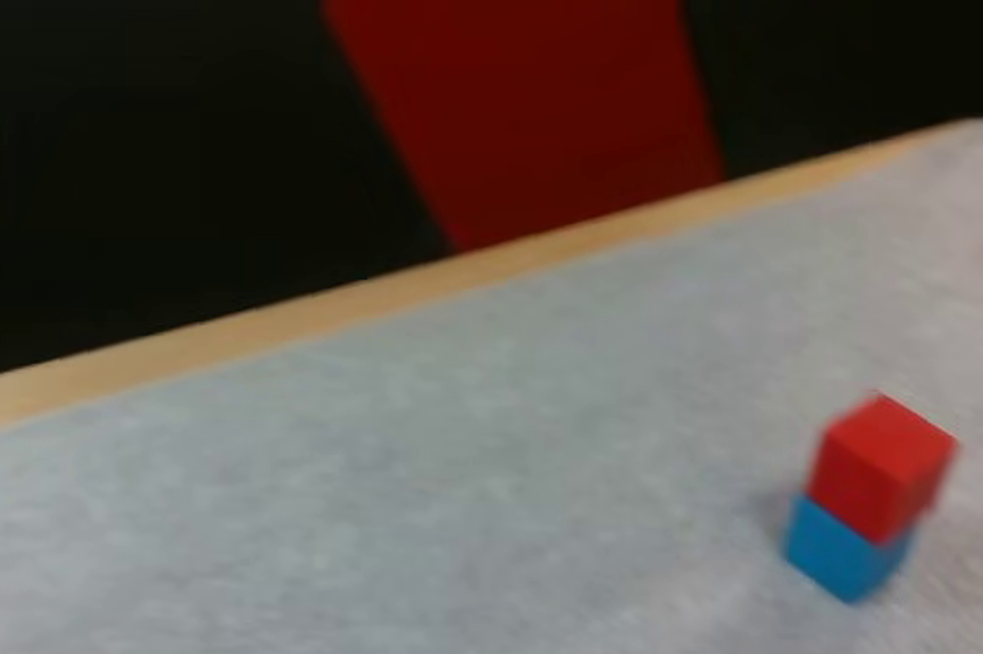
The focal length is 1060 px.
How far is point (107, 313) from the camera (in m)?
0.872
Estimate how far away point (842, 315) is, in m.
0.611
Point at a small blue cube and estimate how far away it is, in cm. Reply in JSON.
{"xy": [826, 549], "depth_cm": 45.1}
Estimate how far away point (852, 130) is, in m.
1.123
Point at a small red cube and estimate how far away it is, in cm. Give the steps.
Position in the image: (884, 459)
Opposite edges: (844, 521), (914, 413)
Apparent size = sqrt((914 - 844)^2 + (521 - 413)^2) = 129 px
Real size ≈ 5.1 cm
Distance = focal length * real size / apparent size = 1060 * 5.1 / 129 = 41.9 cm
